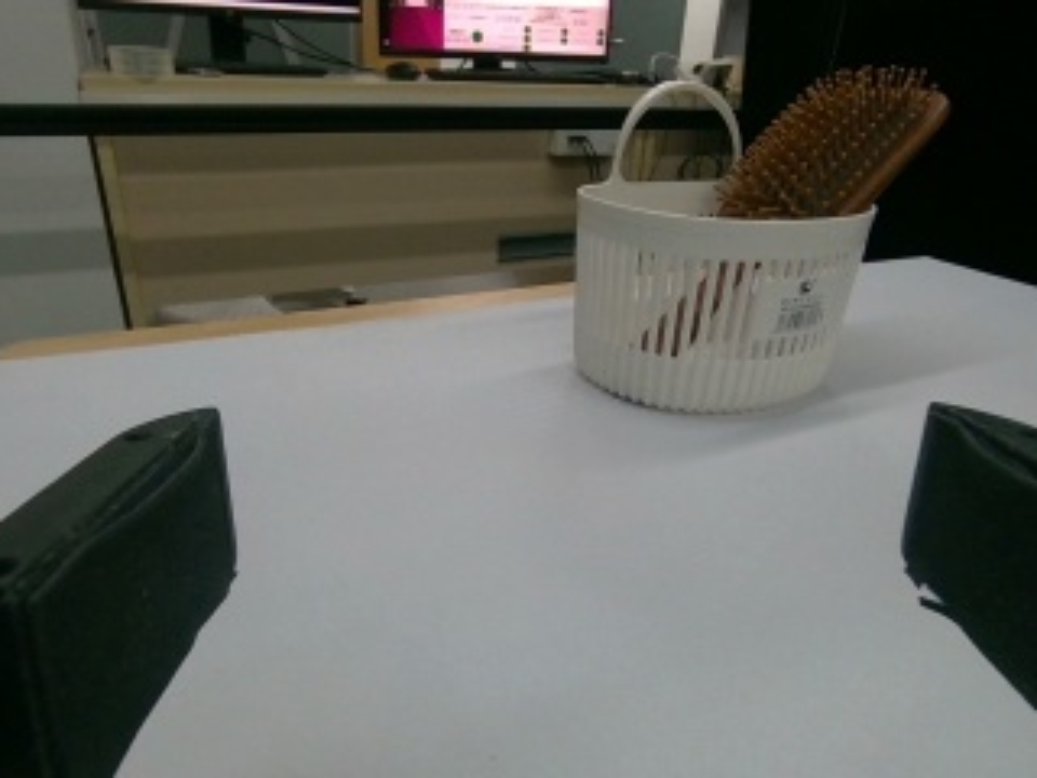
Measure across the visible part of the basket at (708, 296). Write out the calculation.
Physical size ≈ 14.4 cm
Edge pixels: (578, 216), (848, 297)
Apparent size = √((848 − 578)² + (297 − 216)²) = 282 px
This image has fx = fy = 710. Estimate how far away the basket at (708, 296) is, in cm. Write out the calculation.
Depth = focal length × physical size ÷ apparent size = 710 × 14.4 ÷ 282 = 36.3 cm
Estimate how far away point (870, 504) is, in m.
0.293
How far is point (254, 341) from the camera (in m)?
0.442
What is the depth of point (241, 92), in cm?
126.2
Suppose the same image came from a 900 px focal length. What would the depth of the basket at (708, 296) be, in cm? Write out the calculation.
Depth = focal length × physical size ÷ apparent size = 900 × 14.4 ÷ 282 = 46.0 cm
